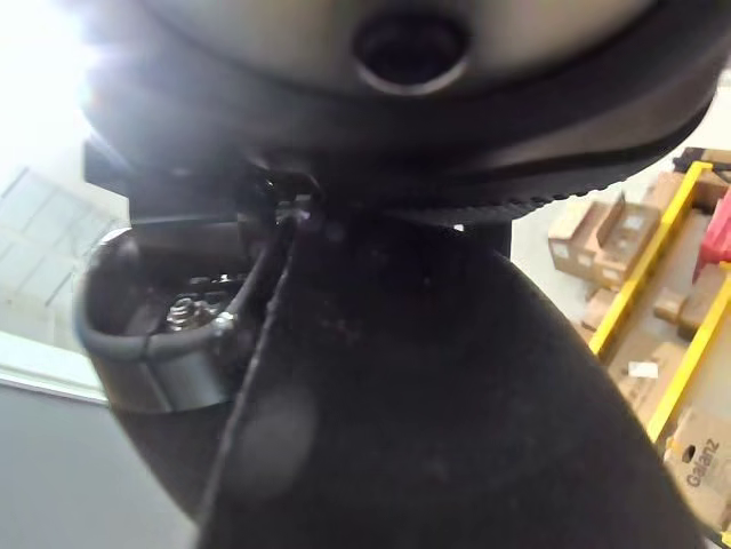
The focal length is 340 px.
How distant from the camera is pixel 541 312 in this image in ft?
0.237

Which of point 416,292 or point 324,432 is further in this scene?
point 416,292

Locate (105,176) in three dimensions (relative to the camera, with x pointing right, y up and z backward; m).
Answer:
(-0.056, 0.022, -0.072)

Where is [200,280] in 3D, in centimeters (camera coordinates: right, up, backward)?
(-3.6, 0.0, -7.2)

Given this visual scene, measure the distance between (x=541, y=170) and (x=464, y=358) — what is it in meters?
0.038

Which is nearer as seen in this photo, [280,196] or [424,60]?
[424,60]

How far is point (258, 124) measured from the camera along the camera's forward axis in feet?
0.183

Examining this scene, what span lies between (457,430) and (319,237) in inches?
1.79

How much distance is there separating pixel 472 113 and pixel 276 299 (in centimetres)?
4.5

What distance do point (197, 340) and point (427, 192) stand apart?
1.96 inches

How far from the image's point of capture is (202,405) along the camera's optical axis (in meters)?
0.060

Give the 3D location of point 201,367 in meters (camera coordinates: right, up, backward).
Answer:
(-0.029, -0.014, -0.057)

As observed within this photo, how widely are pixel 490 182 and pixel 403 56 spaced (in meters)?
0.029

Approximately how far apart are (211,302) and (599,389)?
0.075m

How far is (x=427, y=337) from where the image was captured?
0.207 ft

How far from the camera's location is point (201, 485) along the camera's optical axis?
6.3 cm

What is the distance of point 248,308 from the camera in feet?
0.207

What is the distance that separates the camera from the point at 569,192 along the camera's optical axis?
2.88 inches

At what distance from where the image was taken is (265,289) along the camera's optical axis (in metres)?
0.066

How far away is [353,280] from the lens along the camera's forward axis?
2.72 inches

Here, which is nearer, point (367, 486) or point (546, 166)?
point (367, 486)
